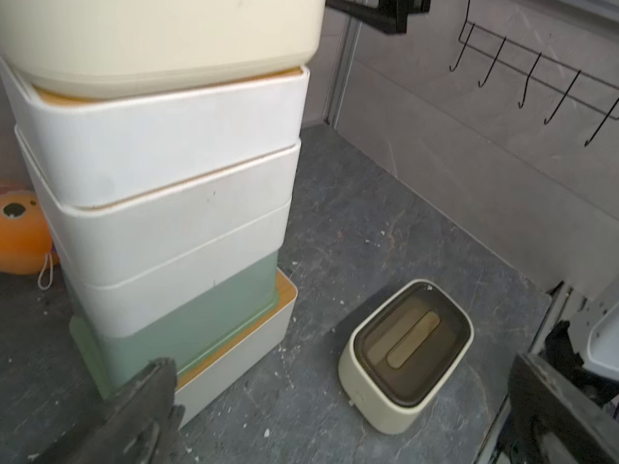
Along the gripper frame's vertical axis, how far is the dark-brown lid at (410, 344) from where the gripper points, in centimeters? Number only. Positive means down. 30.5
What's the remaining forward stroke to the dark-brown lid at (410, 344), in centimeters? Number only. 26.5
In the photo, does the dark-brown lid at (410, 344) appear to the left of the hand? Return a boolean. false
